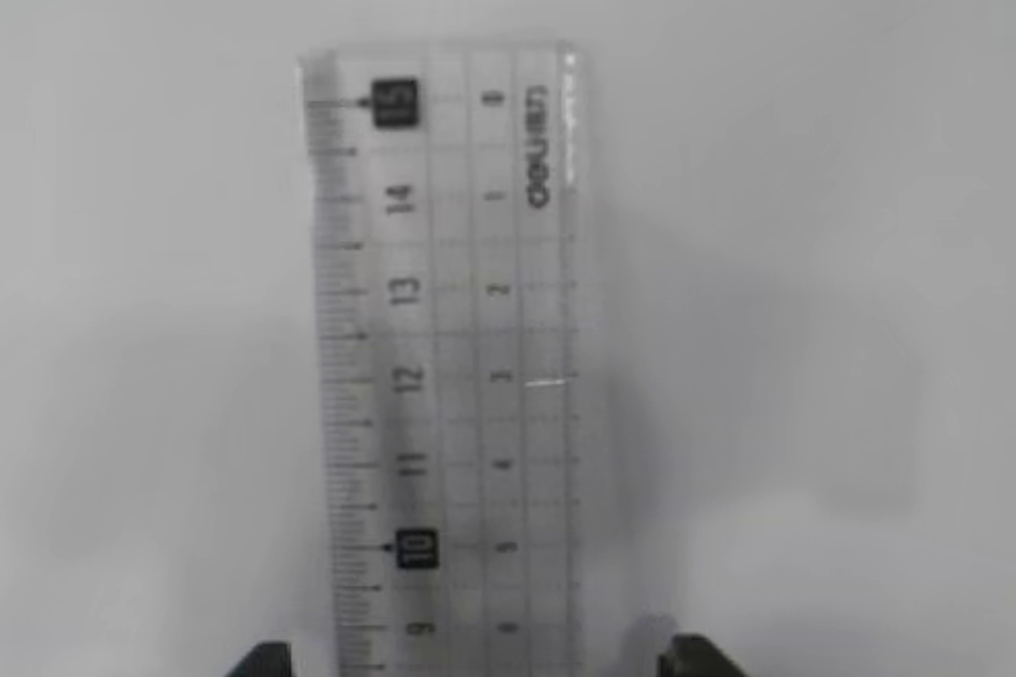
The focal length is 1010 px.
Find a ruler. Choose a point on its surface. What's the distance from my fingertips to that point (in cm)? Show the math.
Where the fingertips would meet: at (471, 668), depth ≈ 12.1 cm
Ruler: at (438, 145), depth ≈ 11.3 cm
Forward = object depth − fingertip depth = 11.3 − 12.1 = -0.8 cm
Right of the fingertips ≈ -0.4 cm
Down from the fingertips ≈ -6.0 cm
Distance = √(forward² + right² + down²) = √((-0.8)² + (-0.4)² + (-6.0)²) = 6.1 cm
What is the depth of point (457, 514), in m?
0.124
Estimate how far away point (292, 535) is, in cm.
12.7
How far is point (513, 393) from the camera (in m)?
0.120
